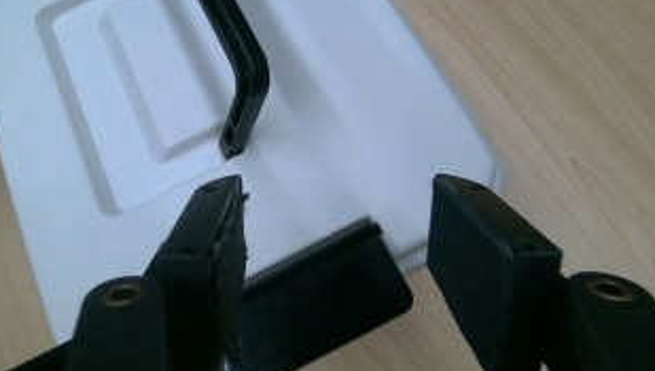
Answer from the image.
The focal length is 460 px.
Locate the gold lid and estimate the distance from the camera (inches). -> No gold lid in view
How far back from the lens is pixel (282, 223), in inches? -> 6.5
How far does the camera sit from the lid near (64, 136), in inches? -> 7.2
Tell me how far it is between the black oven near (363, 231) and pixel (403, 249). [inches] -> Not in this picture
